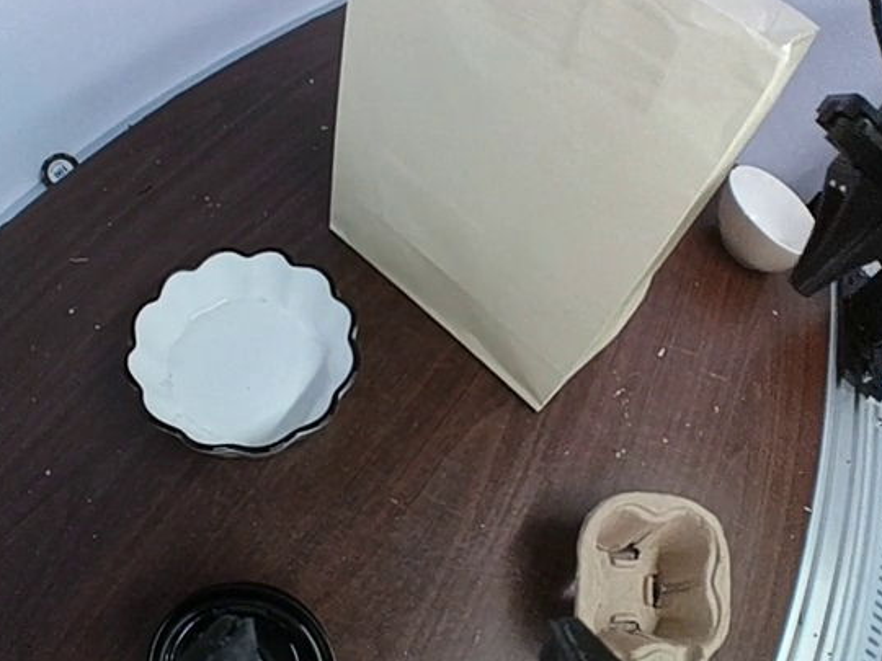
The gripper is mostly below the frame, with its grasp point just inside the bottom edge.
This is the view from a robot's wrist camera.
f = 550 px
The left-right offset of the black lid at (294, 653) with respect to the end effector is 5.1 cm left.
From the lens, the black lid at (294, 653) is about 23.9 cm away.
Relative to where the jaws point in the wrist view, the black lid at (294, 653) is 14.0 cm down.
